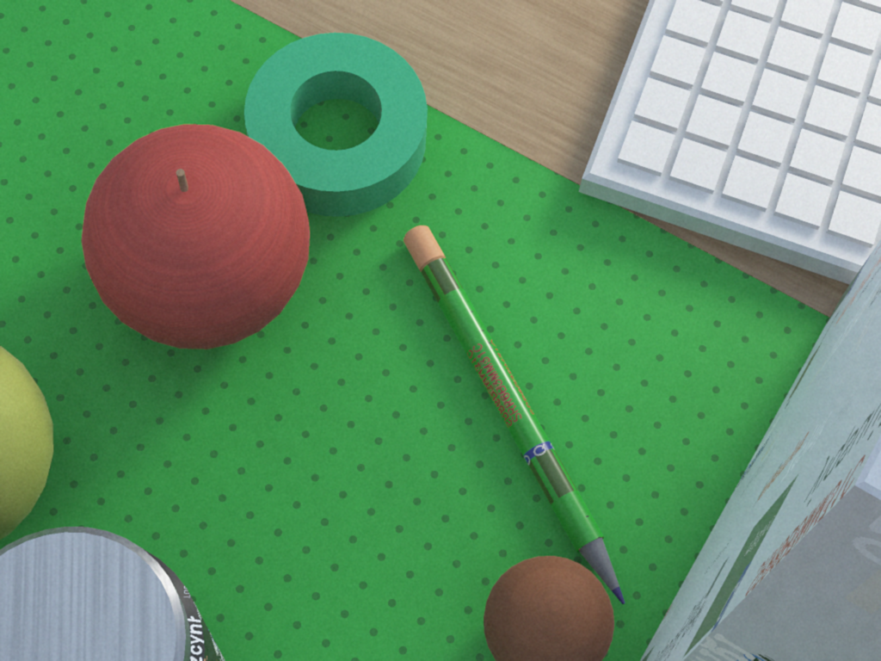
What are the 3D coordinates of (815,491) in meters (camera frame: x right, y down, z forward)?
(0.059, 0.025, 0.243)

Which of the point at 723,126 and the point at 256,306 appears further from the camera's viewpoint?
the point at 723,126

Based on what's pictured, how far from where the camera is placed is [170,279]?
0.466m

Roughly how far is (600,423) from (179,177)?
16.2cm

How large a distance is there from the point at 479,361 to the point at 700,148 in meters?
0.110

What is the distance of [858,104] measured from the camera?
54.9 centimetres

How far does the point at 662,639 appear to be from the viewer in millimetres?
425

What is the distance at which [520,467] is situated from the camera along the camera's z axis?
508mm

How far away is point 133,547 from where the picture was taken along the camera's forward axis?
1.211 feet

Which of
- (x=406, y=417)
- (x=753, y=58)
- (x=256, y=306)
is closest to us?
(x=256, y=306)

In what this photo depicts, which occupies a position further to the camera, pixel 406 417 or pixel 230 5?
pixel 230 5

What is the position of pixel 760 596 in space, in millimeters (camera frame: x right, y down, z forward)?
(53, 44, 254)

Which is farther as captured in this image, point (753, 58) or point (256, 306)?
point (753, 58)

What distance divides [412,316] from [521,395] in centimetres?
4.9

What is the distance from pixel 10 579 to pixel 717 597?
166 millimetres

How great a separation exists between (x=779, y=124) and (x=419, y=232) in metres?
0.133

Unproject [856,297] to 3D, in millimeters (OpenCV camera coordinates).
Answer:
(119, -9, 440)

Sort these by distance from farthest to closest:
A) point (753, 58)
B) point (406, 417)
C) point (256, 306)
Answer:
point (753, 58) → point (406, 417) → point (256, 306)

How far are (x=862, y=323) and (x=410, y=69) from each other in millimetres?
235

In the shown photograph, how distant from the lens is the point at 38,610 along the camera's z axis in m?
0.362

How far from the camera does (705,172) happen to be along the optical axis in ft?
1.748

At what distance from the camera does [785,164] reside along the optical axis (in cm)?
53.8

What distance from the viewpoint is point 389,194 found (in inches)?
21.21
